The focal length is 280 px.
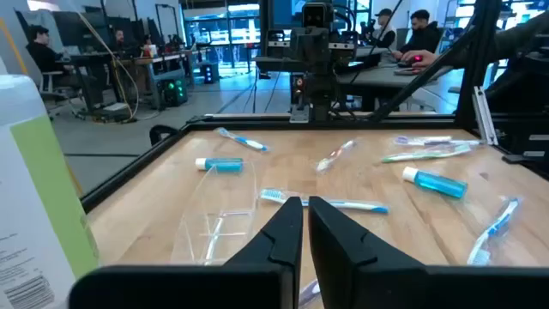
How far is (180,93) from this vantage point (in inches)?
190.56

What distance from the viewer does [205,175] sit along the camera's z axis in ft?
1.684

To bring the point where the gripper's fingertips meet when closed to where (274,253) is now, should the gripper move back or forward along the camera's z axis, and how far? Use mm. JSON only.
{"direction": "back", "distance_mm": 47}

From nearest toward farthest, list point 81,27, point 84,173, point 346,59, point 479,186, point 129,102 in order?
point 479,186 < point 346,59 < point 84,173 < point 81,27 < point 129,102

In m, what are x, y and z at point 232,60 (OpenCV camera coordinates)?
(-0.851, -1.843, 5.290)

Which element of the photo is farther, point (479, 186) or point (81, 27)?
point (81, 27)

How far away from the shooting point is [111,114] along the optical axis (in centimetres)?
421.9

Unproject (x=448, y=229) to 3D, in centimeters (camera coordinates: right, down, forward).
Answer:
(21.5, 9.1, 34.5)

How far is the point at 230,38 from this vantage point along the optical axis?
510.1 cm

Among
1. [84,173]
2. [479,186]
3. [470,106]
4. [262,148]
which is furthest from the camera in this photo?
[84,173]

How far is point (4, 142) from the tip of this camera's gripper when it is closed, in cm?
23.2

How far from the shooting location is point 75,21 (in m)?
3.998

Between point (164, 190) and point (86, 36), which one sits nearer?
point (164, 190)

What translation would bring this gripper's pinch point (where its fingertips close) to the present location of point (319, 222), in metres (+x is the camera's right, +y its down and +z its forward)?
(0.003, 0.001, -0.025)

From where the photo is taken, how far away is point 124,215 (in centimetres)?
41.1

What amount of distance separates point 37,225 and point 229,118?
24.37 inches

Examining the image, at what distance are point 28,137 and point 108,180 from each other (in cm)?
29.2

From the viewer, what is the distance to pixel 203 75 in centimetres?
540.7

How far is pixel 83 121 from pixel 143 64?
1.312 m

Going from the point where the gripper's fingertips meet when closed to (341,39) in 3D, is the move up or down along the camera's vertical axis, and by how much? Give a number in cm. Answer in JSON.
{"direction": "up", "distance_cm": 24.5}

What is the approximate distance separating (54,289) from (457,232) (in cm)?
43.6

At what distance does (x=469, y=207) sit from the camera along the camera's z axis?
0.387 metres

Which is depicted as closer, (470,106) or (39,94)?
(39,94)

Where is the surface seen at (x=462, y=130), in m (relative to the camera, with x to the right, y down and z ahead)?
(0.461, -0.067, 0.682)

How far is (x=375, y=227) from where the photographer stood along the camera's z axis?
1.168 ft

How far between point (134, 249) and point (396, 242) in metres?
0.320

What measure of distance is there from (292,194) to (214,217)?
12.6 cm
